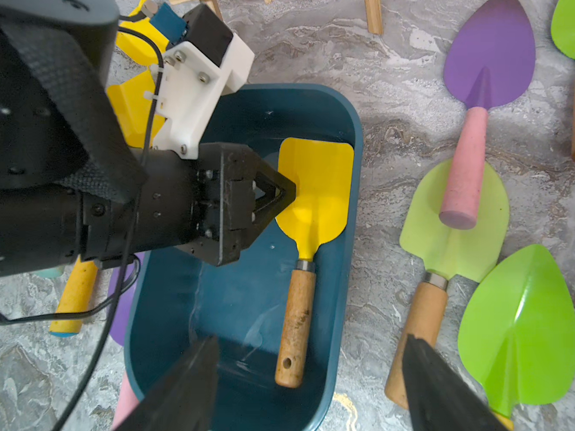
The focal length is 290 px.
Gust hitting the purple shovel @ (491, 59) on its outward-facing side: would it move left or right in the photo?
left
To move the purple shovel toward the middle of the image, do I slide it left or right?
left
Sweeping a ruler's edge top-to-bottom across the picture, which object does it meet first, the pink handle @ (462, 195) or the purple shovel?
the purple shovel
